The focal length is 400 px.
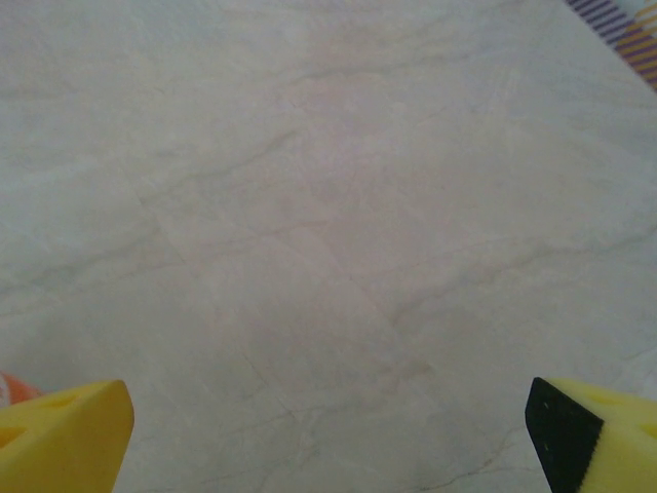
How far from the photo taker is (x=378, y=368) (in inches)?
6.22

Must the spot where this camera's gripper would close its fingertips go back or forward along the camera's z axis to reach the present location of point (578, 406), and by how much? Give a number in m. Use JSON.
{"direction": "back", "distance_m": 0.018}

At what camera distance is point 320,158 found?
0.225 m

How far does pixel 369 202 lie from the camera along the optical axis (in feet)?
0.678

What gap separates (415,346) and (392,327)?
0.012 m

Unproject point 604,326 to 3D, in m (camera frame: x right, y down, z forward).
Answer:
(0.119, 0.033, 0.169)

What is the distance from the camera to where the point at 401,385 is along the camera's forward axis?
0.507 ft

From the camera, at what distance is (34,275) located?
18.0cm

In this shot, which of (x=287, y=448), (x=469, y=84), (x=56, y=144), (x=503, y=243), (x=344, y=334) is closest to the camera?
(x=287, y=448)

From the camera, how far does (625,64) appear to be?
284 millimetres

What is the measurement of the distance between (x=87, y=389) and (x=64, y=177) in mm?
174

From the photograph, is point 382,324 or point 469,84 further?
point 469,84

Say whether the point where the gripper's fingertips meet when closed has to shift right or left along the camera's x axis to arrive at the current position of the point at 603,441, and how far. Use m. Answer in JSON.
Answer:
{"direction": "right", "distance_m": 0.047}

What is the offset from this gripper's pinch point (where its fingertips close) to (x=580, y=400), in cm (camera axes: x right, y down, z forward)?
(4.8, -0.6, -1.6)

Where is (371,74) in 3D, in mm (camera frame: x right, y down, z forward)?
(32, -118, 272)

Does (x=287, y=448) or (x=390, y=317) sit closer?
(x=287, y=448)

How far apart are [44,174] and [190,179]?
0.080m

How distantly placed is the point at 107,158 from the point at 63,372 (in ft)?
0.395

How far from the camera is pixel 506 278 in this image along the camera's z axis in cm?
18.2

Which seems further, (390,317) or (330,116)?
(330,116)

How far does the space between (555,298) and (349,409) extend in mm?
104

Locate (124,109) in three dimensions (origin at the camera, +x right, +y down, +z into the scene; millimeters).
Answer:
(-123, -86, 248)

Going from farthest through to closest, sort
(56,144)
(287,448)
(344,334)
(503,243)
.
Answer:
(56,144) > (503,243) > (344,334) > (287,448)

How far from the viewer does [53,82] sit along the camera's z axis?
264mm

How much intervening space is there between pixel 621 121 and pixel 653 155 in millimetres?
31

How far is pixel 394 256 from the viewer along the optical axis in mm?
188

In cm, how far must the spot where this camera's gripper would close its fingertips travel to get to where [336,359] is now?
6.8
